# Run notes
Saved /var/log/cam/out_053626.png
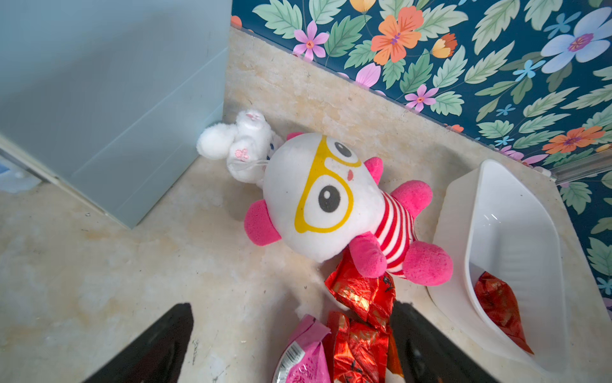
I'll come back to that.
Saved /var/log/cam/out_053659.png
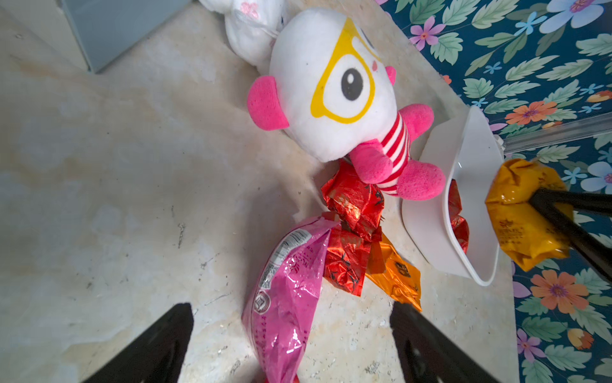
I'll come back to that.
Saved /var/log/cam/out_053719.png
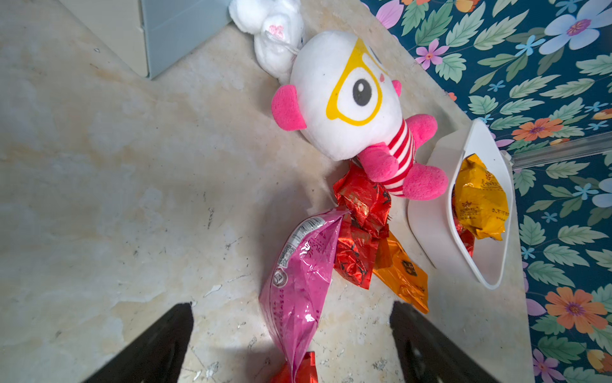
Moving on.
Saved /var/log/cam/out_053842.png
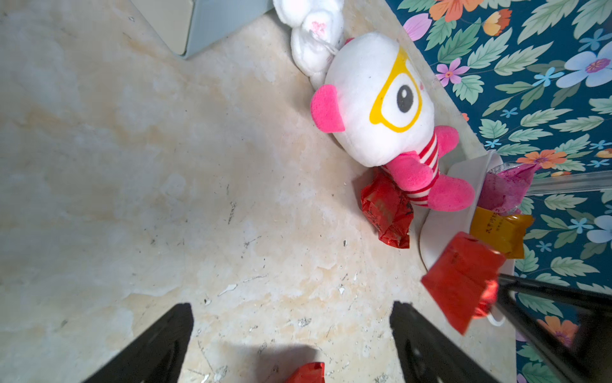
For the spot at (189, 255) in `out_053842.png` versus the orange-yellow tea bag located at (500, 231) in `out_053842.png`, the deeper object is the orange-yellow tea bag located at (500, 231) in `out_053842.png`.
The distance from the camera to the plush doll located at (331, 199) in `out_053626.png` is 0.18 metres.
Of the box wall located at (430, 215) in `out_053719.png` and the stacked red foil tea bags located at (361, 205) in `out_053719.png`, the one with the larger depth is the box wall.
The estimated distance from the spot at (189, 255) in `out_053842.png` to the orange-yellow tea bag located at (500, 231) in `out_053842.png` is 0.34 metres.
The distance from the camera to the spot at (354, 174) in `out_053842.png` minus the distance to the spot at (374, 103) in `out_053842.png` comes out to 0.09 metres.
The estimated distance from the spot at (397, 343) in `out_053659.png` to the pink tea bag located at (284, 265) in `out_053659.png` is 0.08 metres.
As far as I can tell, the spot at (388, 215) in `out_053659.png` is 0.29 metres from the camera.
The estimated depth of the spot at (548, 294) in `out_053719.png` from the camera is 0.55 metres.
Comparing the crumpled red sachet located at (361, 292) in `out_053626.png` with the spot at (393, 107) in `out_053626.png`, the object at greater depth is the spot at (393, 107) in `out_053626.png`.
